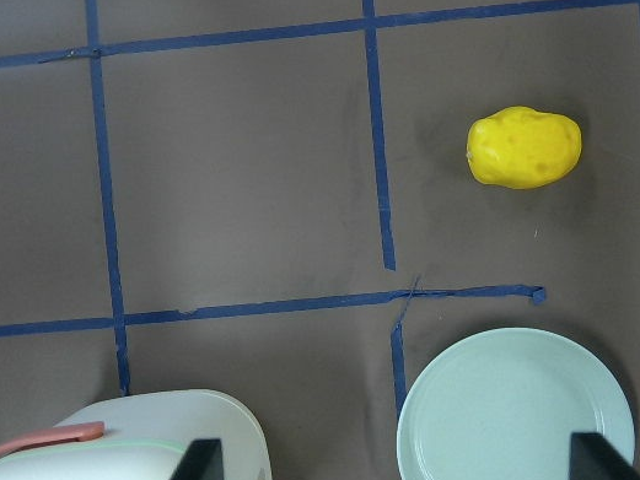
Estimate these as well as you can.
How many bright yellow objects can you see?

One

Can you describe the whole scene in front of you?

I see a grey-brown surface marked with lines of blue tape. A lumpy, shiny yellow object sits at the upper right, with a pale green round plate below it. At the lower left is a partly visible white rounded object with a pinkish-red piece on it.

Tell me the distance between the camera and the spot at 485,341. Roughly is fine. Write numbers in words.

four hundred sixty-eight millimetres

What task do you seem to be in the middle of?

Possibly moving objects around a taped surface

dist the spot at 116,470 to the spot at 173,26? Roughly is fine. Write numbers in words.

three hundred fifty-six millimetres

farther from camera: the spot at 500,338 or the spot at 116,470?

the spot at 500,338

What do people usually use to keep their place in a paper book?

A bookmark

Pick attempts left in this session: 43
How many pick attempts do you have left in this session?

43 pick attempts

